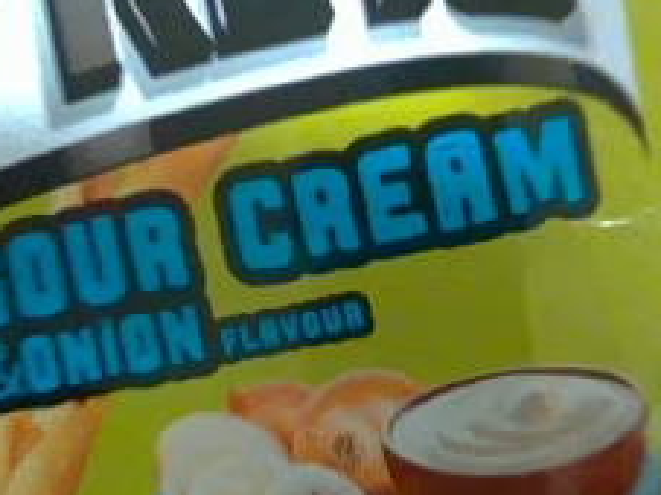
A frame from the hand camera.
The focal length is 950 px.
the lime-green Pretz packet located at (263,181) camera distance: 2.9 inches
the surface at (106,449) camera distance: 3.0 inches
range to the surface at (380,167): 2.9 inches
